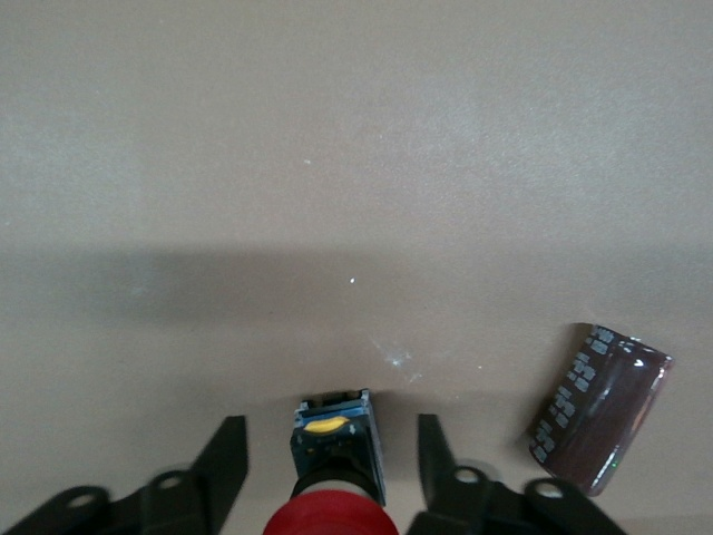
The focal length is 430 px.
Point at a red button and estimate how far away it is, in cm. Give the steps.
Location: (329, 515)
Opposite edges: (277, 511), (384, 511)
Apparent span = 384 - 277 = 107 px
Physical span ≈ 2.8 cm
Distance from the camera = focal length * physical span / apparent span = 430 * 2.8 / 107 = 11.3 cm
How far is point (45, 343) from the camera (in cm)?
17.7
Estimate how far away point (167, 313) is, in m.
0.176
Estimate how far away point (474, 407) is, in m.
0.184
